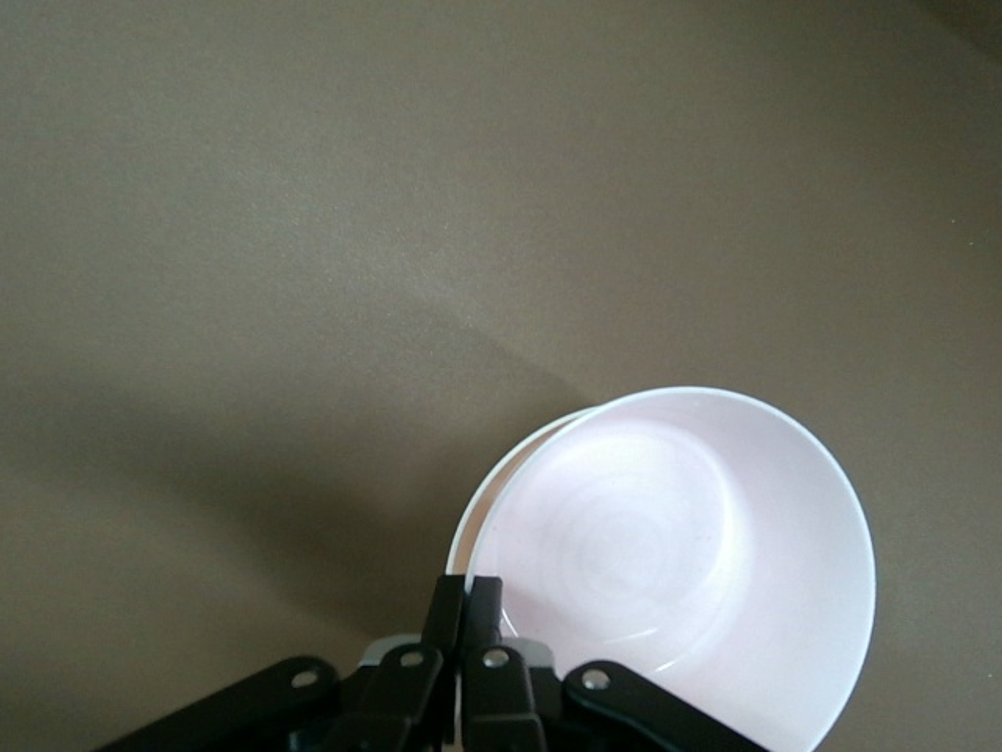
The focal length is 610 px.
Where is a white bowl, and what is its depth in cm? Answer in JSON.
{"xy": [674, 533], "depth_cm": 19.2}
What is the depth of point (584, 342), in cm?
23.9
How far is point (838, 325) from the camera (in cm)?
26.2
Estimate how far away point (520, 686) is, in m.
0.109
